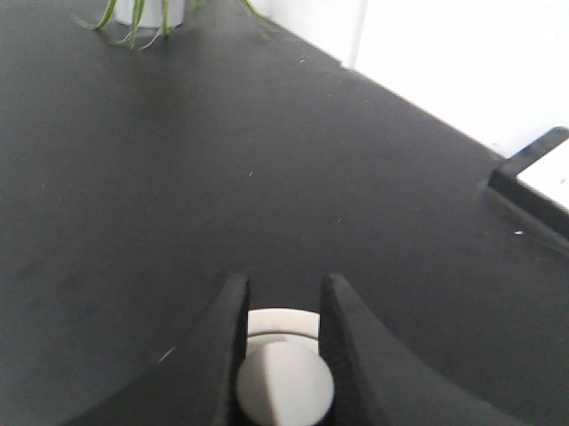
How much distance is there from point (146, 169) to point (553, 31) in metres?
0.48

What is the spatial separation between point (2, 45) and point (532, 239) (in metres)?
0.82

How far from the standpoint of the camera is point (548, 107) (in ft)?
1.74

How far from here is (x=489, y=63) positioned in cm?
59.3

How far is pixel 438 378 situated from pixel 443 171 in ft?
1.72

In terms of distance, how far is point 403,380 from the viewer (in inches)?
2.88

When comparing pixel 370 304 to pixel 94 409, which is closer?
pixel 94 409

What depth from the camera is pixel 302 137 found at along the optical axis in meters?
0.60

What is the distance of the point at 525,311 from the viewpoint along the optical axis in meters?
0.37

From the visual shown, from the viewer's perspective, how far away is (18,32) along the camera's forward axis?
80.0 cm

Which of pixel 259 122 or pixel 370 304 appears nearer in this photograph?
pixel 370 304

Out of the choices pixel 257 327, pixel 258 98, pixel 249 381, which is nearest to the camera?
pixel 249 381

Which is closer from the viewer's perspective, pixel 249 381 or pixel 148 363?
pixel 249 381

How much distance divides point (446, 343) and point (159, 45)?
741 millimetres

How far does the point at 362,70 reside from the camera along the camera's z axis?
0.84m

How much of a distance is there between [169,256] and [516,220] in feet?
1.22

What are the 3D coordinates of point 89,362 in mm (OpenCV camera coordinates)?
(-120, 101, 272)

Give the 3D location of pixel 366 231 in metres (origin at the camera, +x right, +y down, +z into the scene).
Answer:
(0.080, 0.032, 0.432)

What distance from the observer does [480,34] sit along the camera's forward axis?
0.60 m

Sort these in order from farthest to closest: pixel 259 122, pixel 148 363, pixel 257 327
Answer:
pixel 259 122 → pixel 148 363 → pixel 257 327

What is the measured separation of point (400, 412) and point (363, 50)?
83.5 centimetres

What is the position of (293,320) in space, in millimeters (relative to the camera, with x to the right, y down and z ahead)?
(4, 47, 171)

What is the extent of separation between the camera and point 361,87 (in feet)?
2.61
